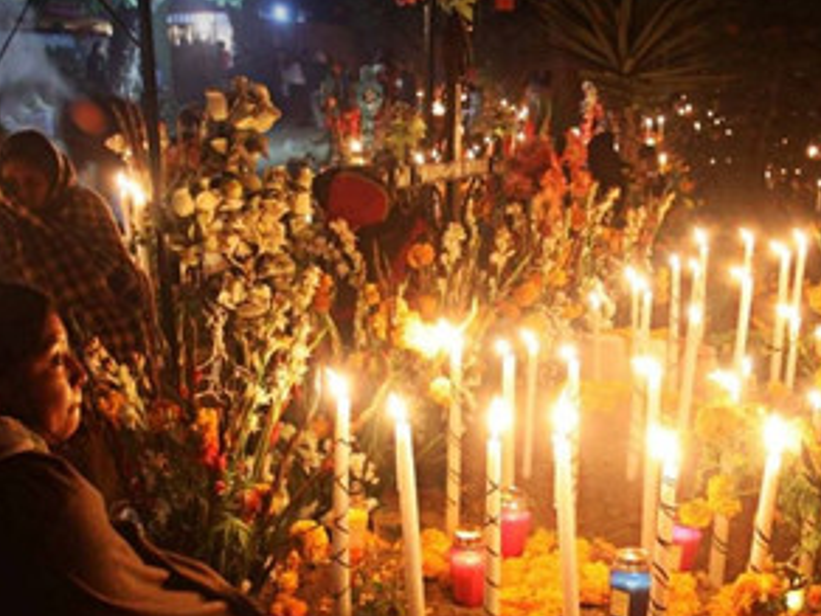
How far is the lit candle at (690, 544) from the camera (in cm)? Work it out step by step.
Opposite edges: (690, 525), (681, 571)
True size ≈ 18.9 cm
Apparent size = sqrt((690 - 681)^2 + (571 - 525)^2) = 47 px
Focal length ≈ 980 px
Distance = focal length * true size / apparent size = 980 * 18.9 / 47 = 394.1 cm
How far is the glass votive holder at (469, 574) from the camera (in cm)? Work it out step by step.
Opposite edges: (467, 530), (467, 607)
True size ≈ 29.1 cm
Apparent size = 607 - 530 = 77 px
Distance = focal length * true size / apparent size = 980 * 29.1 / 77 = 370.4 cm
